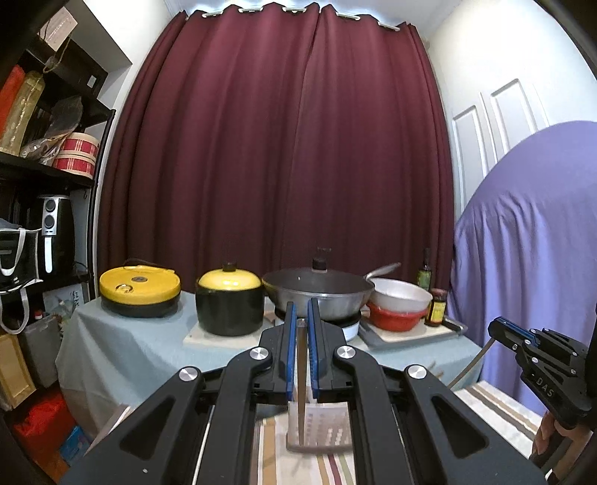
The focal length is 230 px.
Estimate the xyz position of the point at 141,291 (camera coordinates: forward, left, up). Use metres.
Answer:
(0.532, 0.455, -0.116)

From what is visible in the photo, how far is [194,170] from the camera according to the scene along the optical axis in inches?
35.49

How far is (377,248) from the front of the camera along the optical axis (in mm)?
1027

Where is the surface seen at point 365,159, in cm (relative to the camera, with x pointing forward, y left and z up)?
(98.4, -30.0, 43.0)

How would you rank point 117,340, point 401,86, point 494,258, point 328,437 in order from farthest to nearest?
point 401,86 → point 494,258 → point 117,340 → point 328,437

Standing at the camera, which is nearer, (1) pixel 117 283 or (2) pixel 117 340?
(2) pixel 117 340

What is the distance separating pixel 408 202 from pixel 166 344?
3.741 feet

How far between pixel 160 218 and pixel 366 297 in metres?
0.930

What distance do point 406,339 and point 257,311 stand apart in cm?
45.3

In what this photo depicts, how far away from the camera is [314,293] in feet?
1.713

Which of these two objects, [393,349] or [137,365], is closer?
[137,365]

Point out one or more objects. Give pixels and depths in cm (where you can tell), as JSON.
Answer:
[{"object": "thin wooden chopstick", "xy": [300, 392]}, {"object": "pale perforated plastic utensil basket", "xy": [325, 425], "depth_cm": 31.0}, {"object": "striped cloth", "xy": [496, 403]}]

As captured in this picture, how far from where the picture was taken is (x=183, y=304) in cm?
74.0

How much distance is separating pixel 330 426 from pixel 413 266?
0.919 metres

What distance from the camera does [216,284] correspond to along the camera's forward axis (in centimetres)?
58.4

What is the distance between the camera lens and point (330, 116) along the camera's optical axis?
35.58 inches

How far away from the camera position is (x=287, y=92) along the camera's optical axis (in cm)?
90.3

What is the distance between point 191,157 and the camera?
2.903ft
